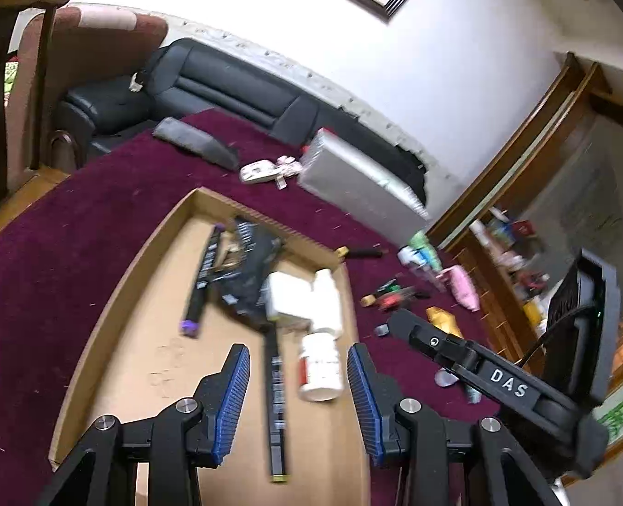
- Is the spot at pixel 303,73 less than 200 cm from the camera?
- Yes
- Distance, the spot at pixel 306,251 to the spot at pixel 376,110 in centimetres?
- Around 155 cm
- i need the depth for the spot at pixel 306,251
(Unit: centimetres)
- Around 34 cm
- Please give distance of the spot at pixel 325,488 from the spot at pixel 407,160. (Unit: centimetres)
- Around 173 cm
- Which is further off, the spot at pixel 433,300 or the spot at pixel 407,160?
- The spot at pixel 407,160
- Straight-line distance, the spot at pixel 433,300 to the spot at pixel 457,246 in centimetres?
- Around 115 cm
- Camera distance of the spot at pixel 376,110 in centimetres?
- Around 155 cm
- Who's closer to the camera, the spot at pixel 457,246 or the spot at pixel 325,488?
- The spot at pixel 325,488
